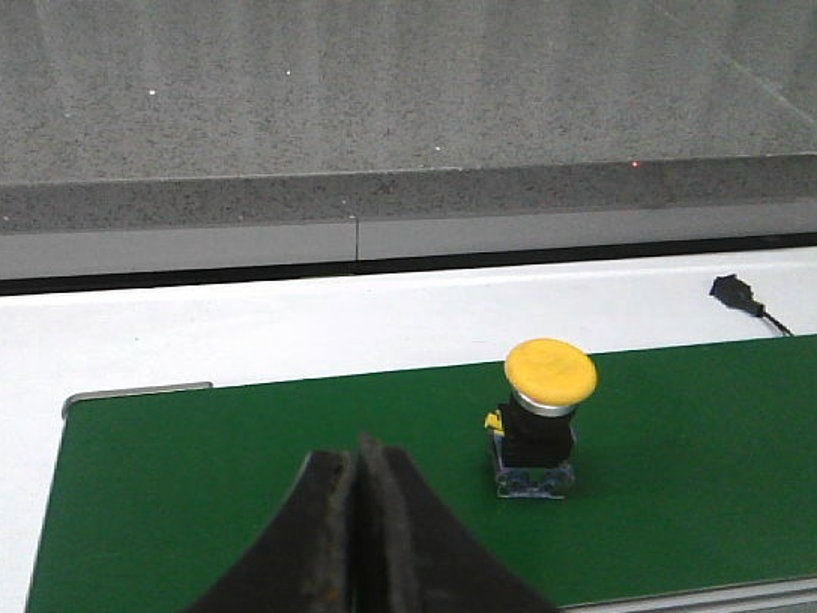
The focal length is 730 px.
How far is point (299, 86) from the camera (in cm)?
65.5
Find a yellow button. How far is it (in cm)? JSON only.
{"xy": [547, 368], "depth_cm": 31.6}
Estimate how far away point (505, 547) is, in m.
0.332
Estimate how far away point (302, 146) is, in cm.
56.8
